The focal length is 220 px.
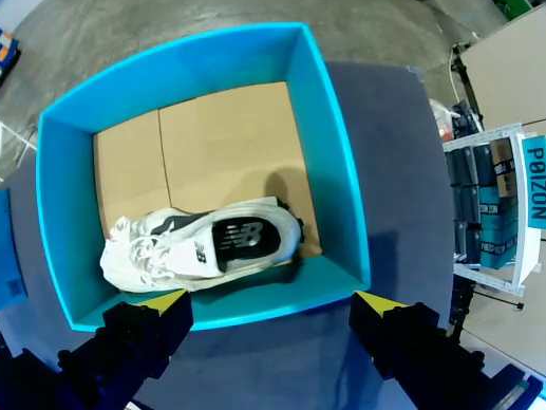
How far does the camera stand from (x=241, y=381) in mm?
323

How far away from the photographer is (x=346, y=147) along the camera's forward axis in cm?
19.6

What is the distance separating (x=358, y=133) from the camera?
343mm

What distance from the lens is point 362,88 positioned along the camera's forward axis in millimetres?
344

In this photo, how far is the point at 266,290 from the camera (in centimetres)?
23.9

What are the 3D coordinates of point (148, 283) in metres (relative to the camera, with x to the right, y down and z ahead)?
(-0.150, 0.093, 0.225)

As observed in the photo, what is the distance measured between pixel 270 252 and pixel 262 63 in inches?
9.87

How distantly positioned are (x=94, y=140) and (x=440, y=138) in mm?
684

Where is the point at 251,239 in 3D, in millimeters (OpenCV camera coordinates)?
(-27, 43, 278)

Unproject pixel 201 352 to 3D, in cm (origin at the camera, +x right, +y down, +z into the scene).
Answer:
(-12.8, 26.0, 31.6)

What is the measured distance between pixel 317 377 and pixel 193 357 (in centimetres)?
24.2

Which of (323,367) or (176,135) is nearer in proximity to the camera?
(176,135)

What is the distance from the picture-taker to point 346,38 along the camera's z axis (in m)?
1.116

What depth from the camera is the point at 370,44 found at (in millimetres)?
1127

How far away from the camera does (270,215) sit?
8.55 inches

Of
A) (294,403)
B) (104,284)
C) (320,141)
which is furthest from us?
(294,403)

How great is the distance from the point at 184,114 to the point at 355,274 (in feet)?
1.075

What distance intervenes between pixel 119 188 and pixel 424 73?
74.57 inches

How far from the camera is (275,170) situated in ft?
1.071

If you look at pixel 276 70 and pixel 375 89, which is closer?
pixel 276 70

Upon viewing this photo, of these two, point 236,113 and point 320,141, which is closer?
point 320,141

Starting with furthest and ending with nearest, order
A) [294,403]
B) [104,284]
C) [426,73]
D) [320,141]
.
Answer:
[426,73] > [294,403] > [104,284] > [320,141]

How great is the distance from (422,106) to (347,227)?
1.186ft
